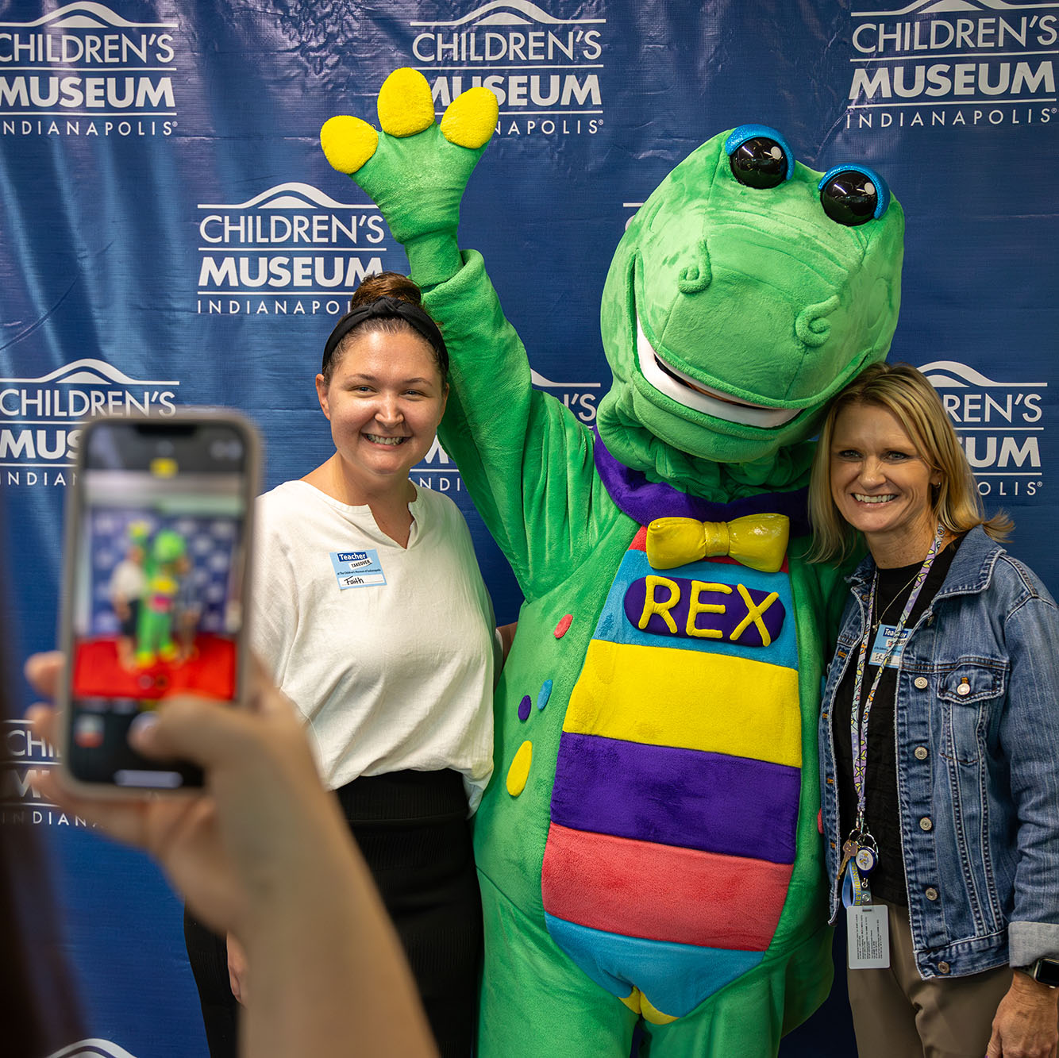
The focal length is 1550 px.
Does the black headband at [389, 313] fit in 0.19 metres of space side to side?
1. No
2. Yes
2. Yes
Determine the length of the yellow bow tie at [719, 541].
1. 0.50 metres
2. 0.30 metres
3. 0.18 metres
4. 0.11 metres
3. 0.18 metres
In this picture, how far from the camera is the yellow bow tie at [719, 541]?
1. 9.69 metres
2. 2.03 metres
3. 4.44 metres
4. 21.15 metres
2. 2.03 metres
Next: overall length of the colorful lanyard at [862, 719].
1. 0.30 metres
2. 0.83 metres
3. 0.50 metres
3. 0.50 metres
